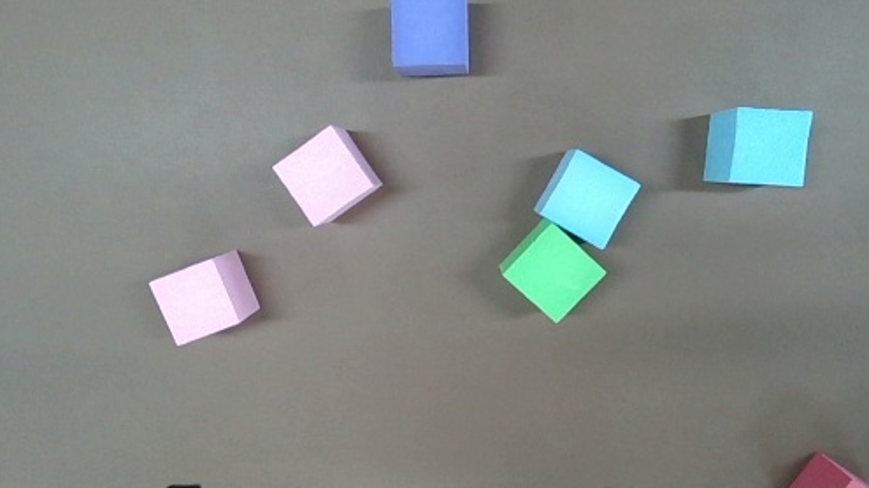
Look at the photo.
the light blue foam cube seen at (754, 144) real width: 7.6 cm
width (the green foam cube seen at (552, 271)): 6.8 cm
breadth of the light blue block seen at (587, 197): 6.5 cm
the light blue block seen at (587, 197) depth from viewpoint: 55.0 cm
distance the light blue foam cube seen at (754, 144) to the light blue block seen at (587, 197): 13.7 cm
